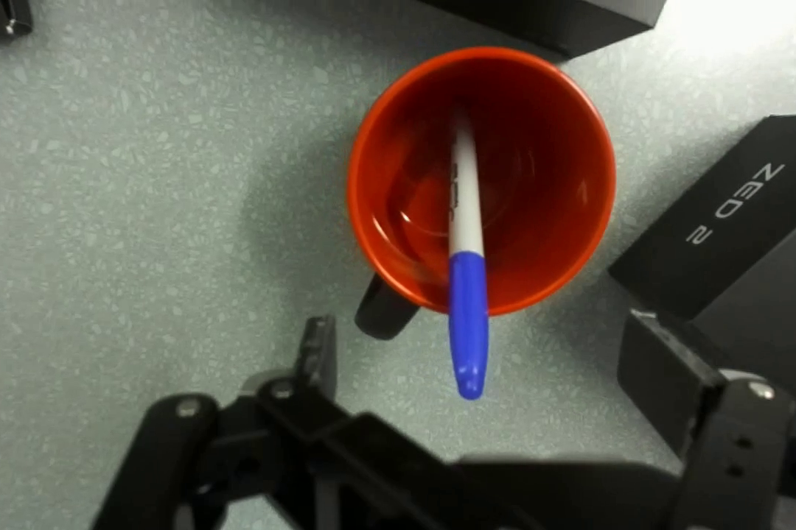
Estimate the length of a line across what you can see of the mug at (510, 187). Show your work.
True size ≈ 8.7 cm
Edge pixels: (347, 199), (614, 180)
Size in pixels = √((614 - 347)² + (199 - 180)²) = 268 px
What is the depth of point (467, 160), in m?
0.211
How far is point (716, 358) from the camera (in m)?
0.198
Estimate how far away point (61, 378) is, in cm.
30.0
